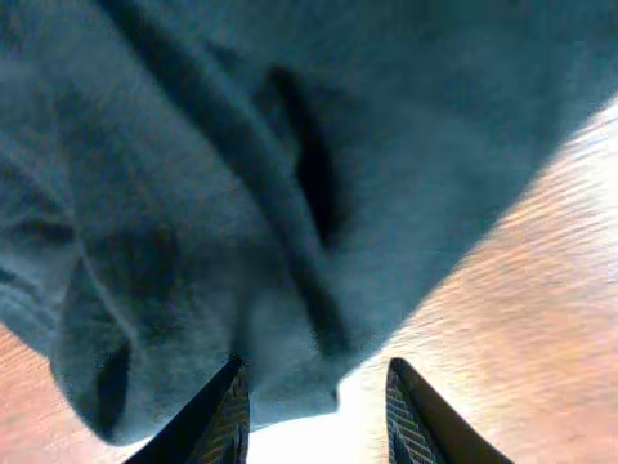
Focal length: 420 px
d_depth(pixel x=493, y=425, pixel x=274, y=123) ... 0.057 m
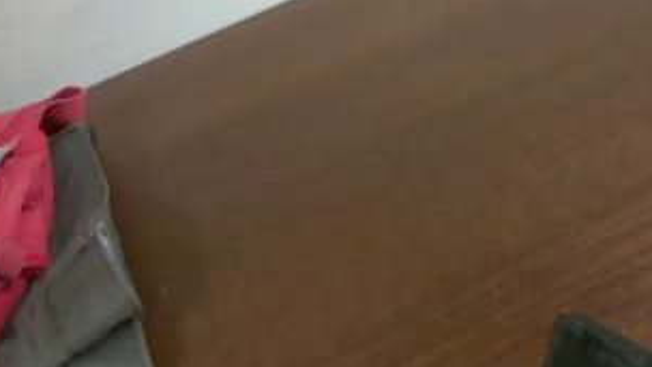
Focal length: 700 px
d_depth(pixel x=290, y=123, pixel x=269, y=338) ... 0.139 m
